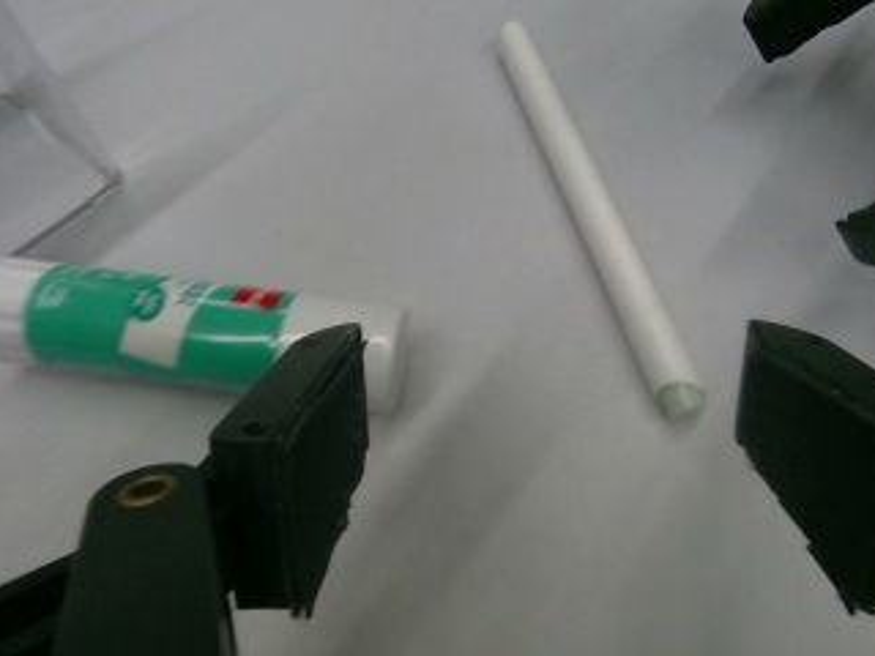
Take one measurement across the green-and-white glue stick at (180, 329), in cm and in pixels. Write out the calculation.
Real span ≈ 2.4 cm
Opposite edges: (173, 385), (187, 279)
Apparent span = √((187 − 173)² + (385 − 279)²) = 107 px
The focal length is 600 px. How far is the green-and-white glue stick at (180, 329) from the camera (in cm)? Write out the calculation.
Depth = focal length × real span / apparent span = 600 × 2.4 / 107 = 13.5 cm
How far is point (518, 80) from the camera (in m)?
0.204
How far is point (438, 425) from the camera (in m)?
0.150
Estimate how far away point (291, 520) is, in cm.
6.9
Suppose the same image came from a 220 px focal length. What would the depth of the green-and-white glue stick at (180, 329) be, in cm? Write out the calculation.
Depth = focal length × real span / apparent span = 220 × 2.4 / 107 = 4.9 cm
